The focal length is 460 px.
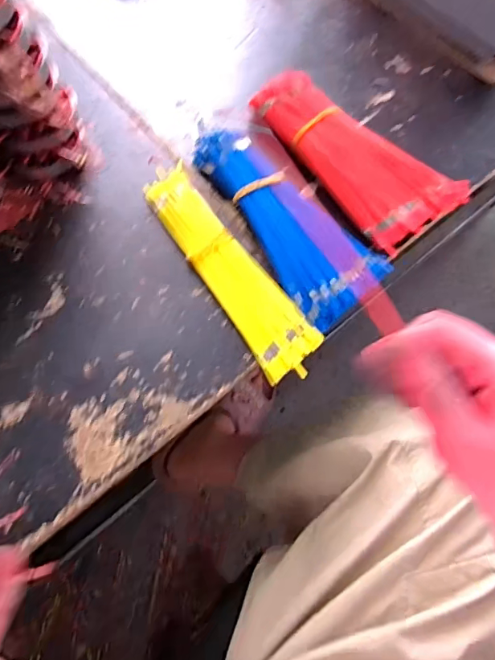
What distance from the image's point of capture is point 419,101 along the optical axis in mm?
583

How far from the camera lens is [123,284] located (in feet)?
1.445

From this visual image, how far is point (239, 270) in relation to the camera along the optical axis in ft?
1.461

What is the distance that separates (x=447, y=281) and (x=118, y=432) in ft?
3.153

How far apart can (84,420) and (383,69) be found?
1.895ft

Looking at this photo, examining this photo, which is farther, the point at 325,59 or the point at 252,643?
the point at 325,59

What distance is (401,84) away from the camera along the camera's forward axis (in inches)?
23.13

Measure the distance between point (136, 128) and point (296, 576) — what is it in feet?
1.674

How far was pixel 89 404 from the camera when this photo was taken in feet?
1.294

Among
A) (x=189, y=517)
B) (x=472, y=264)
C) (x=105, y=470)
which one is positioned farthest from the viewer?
(x=472, y=264)

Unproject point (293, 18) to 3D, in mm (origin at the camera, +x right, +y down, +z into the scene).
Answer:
(69, -465, 635)

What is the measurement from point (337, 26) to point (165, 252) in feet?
1.486

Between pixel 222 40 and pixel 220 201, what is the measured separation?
315 millimetres

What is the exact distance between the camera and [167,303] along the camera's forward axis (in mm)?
438

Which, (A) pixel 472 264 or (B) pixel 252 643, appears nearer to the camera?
(B) pixel 252 643

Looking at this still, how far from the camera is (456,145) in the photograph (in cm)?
57.7

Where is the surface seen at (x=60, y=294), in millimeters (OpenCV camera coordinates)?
(-178, -35, 429)

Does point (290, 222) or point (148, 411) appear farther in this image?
point (290, 222)

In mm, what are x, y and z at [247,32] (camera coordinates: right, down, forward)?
(-1, -440, 630)

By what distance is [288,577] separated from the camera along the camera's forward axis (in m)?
0.506

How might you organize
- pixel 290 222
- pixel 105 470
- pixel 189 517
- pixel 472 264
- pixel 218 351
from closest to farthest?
pixel 105 470
pixel 218 351
pixel 290 222
pixel 189 517
pixel 472 264

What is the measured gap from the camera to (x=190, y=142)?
19.84 inches

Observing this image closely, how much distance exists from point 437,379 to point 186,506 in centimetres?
73.7
